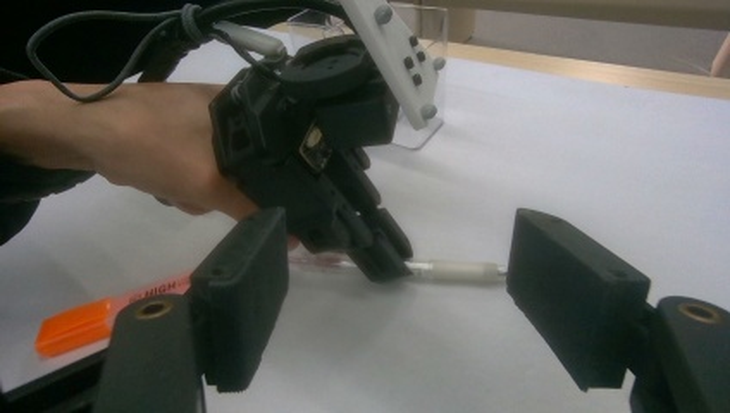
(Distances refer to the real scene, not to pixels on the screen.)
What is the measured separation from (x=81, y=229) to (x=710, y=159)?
502mm

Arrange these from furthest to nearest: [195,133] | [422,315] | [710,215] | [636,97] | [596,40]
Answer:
[596,40] > [636,97] > [710,215] > [422,315] > [195,133]

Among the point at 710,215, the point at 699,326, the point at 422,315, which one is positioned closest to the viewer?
the point at 699,326

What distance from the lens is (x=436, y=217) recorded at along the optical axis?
0.272m

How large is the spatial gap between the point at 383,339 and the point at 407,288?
0.037 meters

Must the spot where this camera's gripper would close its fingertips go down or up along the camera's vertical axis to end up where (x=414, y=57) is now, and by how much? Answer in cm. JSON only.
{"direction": "up", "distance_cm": 7.0}

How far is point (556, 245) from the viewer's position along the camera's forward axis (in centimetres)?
7.6

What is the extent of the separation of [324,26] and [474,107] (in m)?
0.168

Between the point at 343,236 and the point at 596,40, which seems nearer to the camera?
the point at 343,236

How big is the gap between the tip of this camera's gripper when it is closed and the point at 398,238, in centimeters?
12.2

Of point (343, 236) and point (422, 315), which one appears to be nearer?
point (343, 236)

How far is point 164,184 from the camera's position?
195 millimetres

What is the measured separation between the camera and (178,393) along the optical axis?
4.8 cm

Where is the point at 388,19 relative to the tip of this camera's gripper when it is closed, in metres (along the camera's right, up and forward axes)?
(0.001, 0.082, 0.037)

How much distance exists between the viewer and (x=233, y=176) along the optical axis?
182 mm

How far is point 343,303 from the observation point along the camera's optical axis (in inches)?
8.99

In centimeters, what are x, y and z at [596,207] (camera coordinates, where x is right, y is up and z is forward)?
(16.3, -0.1, 26.2)

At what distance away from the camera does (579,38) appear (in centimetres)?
204.1

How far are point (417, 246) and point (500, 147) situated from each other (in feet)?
0.441

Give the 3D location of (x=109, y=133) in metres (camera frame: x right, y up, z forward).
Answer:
(-0.130, 0.037, 0.190)

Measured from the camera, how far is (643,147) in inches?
11.97

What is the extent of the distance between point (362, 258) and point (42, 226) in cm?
28.9

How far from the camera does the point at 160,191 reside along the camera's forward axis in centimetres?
19.9

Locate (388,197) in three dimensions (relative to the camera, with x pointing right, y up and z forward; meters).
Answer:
(0.019, 0.007, 0.294)

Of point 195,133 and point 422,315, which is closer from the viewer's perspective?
point 195,133

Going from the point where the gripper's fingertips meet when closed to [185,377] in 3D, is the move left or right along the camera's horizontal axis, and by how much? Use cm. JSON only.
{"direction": "left", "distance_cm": 3.3}

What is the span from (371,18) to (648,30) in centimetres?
256.1
